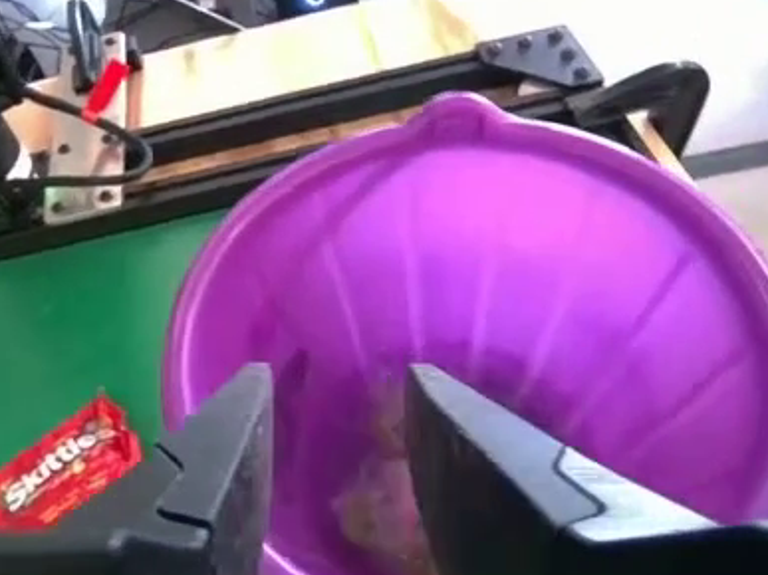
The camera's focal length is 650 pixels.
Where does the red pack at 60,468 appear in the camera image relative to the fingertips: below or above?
below
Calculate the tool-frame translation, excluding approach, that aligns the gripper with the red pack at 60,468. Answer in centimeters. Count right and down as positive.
(-12.1, 13.1)
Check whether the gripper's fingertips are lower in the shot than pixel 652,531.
no
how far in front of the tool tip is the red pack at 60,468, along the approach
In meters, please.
0.160
